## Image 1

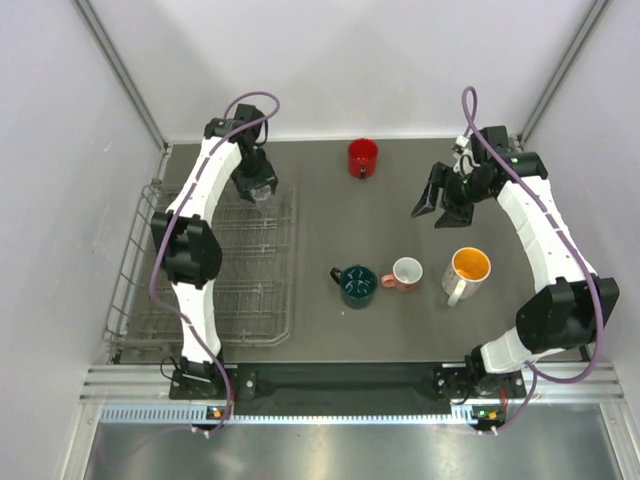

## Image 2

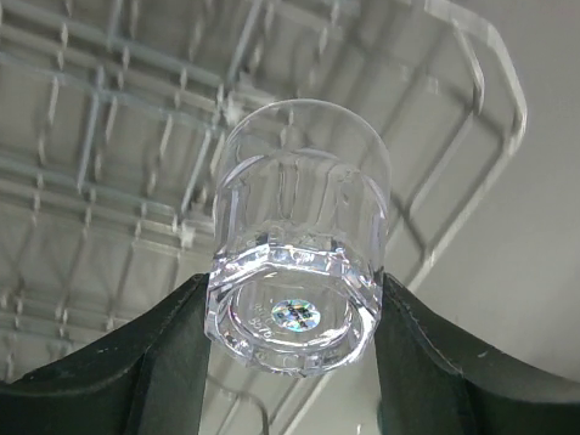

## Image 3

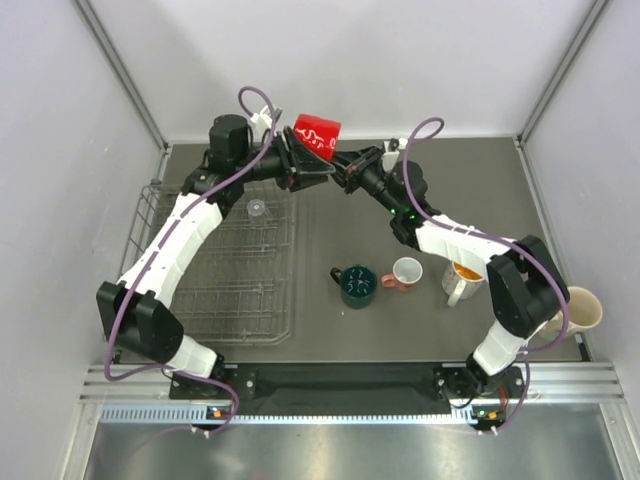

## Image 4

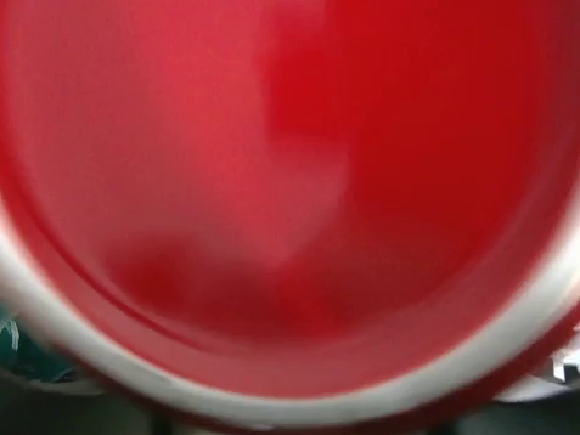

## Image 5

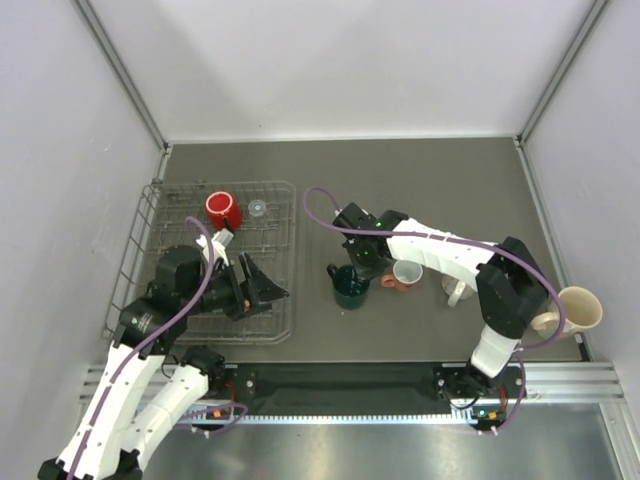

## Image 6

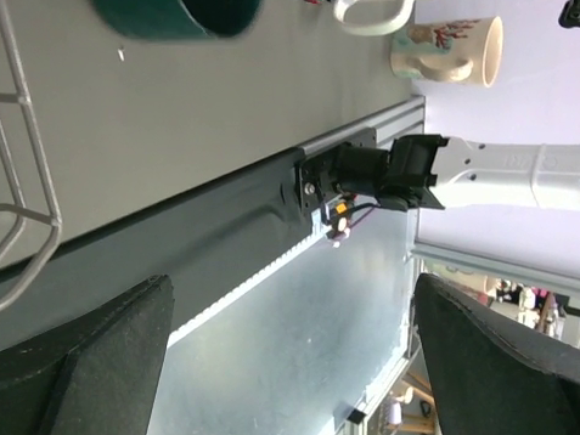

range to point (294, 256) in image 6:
58.8 cm
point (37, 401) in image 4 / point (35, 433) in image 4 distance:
0.4 cm
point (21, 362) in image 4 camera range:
39.6 cm
